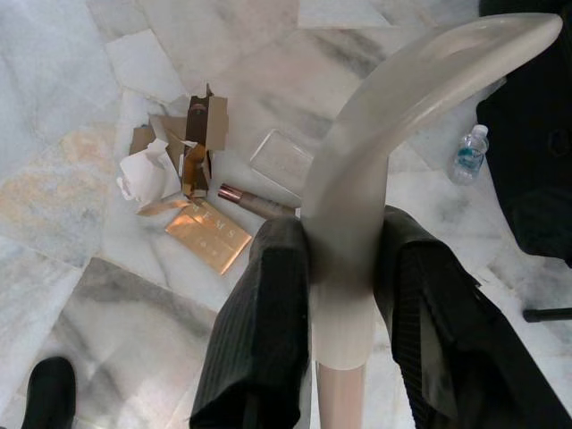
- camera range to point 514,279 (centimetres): 73
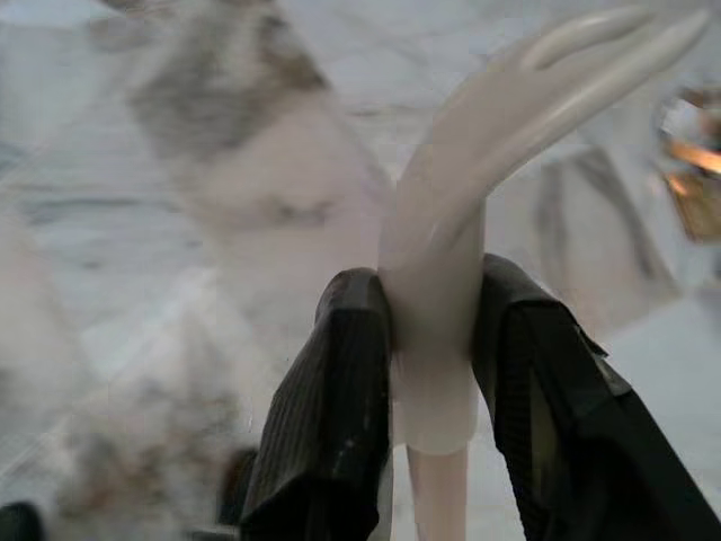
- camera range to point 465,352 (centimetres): 9
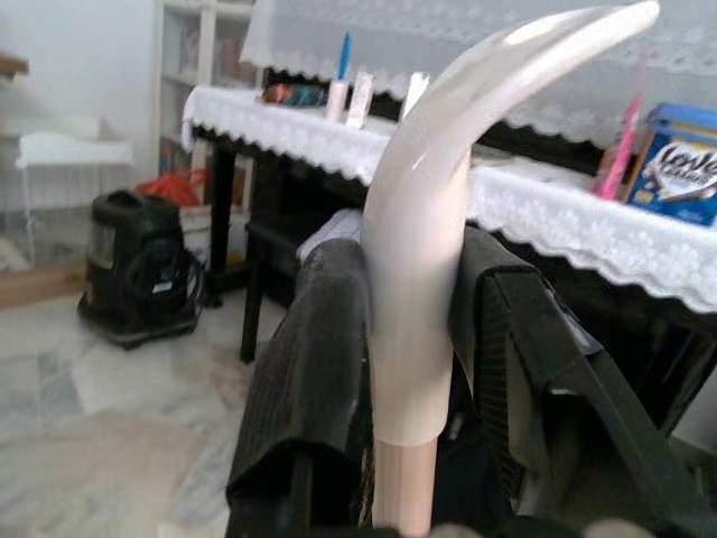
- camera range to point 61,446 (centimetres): 97
